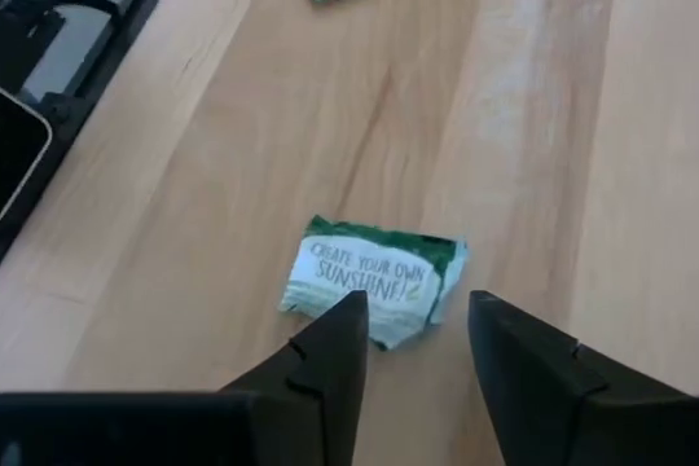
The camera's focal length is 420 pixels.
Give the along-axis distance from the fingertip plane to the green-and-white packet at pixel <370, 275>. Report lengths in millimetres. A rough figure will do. 18
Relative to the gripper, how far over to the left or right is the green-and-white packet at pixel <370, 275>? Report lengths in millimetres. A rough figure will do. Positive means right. -12
